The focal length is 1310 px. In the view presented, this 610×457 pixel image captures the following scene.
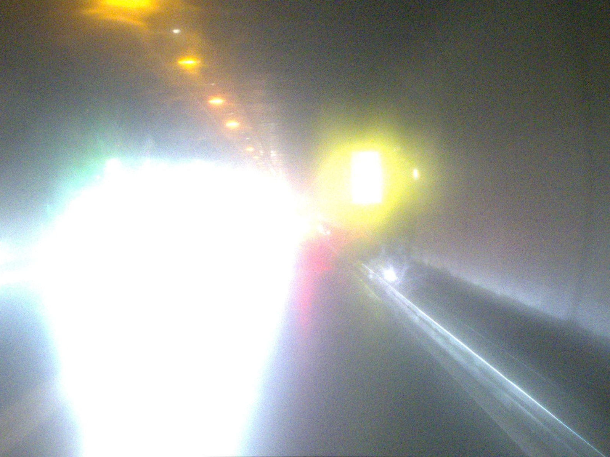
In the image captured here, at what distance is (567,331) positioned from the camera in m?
14.3

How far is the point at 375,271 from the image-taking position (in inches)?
2921

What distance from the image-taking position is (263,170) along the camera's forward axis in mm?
74272

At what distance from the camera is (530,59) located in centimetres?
1745

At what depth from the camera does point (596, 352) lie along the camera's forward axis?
12.6m

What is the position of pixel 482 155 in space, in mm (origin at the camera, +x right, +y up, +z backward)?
(10032, 4092, -73631)

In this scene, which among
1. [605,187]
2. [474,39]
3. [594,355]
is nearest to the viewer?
[594,355]

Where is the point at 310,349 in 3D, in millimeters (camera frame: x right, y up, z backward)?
(304, -6837, -73987)

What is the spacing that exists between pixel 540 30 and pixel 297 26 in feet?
189

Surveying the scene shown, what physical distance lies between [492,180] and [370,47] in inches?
399

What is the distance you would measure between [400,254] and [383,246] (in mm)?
1020

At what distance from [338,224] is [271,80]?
9.02 m

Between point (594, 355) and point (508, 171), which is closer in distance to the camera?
point (594, 355)

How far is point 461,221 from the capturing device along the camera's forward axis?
2905 inches

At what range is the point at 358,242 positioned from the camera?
74301 millimetres

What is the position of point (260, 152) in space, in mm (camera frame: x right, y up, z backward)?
(-2542, 4321, -74154)

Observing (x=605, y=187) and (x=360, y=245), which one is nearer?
(x=605, y=187)

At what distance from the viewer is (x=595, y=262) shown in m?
14.2

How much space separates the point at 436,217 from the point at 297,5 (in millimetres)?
14174

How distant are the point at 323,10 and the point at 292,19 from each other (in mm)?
1749

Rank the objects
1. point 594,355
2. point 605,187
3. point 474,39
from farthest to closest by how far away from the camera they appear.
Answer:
point 474,39 → point 605,187 → point 594,355

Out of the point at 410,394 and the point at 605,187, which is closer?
the point at 605,187

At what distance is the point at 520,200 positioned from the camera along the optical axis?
241ft
